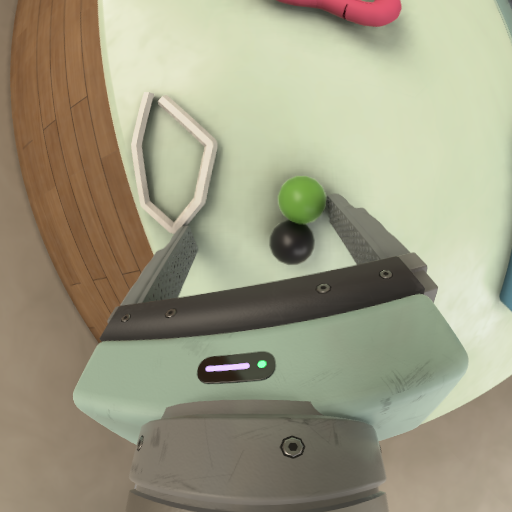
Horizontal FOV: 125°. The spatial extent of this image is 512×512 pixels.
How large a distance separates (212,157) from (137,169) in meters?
0.063

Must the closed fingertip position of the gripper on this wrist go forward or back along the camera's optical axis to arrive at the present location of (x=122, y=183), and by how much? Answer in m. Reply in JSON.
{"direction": "forward", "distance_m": 0.699}

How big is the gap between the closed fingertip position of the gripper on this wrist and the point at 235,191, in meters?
0.032

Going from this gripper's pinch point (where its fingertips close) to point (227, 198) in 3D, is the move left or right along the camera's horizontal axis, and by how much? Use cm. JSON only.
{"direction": "left", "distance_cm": 2.6}

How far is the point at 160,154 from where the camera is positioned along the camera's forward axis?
0.171 meters

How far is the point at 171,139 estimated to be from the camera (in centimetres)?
16.6

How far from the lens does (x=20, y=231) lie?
847mm

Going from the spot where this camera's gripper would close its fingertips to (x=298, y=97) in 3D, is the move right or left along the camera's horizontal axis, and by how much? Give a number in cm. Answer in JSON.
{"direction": "right", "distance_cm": 3.0}

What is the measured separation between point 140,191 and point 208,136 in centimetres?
7.2

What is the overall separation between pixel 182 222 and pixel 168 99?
102mm

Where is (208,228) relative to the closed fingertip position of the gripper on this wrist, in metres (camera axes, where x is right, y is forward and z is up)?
(-0.043, 0.013, -0.003)

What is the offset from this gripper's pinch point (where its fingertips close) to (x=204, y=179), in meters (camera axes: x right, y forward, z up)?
(-0.042, -0.015, 0.032)

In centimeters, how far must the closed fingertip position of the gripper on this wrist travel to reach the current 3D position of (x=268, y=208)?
1.5

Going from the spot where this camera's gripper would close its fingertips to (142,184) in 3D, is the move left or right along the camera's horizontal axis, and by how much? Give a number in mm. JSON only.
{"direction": "left", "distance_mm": 96}

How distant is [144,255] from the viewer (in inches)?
40.33

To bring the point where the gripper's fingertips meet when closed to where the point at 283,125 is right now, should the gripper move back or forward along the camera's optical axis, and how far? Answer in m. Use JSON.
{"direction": "back", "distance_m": 0.024}

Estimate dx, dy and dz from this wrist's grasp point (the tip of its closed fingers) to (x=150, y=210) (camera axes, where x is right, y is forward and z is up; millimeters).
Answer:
(-92, -2, 12)

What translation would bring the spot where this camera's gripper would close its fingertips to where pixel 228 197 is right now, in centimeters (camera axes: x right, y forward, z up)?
(-2.5, 0.2, 2.1)

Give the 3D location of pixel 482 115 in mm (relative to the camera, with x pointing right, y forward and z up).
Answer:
(234, 129, 145)

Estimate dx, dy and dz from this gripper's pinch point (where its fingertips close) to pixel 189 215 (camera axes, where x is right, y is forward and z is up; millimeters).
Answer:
(-56, -3, 6)
